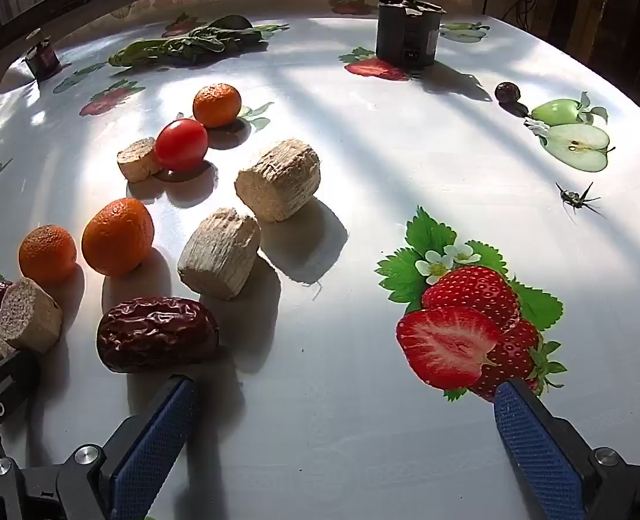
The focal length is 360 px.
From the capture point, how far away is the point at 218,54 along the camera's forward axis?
32.5cm

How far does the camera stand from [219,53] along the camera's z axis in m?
0.325

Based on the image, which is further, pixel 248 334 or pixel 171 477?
pixel 248 334

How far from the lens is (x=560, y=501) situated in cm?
5.5

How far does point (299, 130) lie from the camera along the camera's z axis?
0.213 meters

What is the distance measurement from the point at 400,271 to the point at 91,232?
0.132 metres

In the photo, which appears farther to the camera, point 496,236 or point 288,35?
point 288,35

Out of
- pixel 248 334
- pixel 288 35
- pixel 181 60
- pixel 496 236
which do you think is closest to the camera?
pixel 248 334

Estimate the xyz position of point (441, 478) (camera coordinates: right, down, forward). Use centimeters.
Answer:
(3.7, 6.8, 9.1)

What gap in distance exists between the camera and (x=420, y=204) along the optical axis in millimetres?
166

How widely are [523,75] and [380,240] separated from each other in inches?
10.40

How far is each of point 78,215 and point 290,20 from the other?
396mm

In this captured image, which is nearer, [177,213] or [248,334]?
[248,334]

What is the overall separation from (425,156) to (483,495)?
17.1cm

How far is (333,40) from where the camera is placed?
34.0 cm

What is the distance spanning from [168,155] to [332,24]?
0.339m

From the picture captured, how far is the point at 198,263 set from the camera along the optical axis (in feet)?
0.389

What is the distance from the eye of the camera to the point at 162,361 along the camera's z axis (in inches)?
4.14

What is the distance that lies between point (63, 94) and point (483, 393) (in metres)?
0.522

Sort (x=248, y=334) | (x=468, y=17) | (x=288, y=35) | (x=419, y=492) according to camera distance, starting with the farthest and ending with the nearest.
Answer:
(x=468, y=17) > (x=288, y=35) > (x=248, y=334) > (x=419, y=492)

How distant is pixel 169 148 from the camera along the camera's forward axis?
0.175 meters

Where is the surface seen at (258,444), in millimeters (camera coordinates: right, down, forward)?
(-21, 58, 102)

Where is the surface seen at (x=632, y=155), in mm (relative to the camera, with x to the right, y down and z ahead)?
(216, -78, 170)
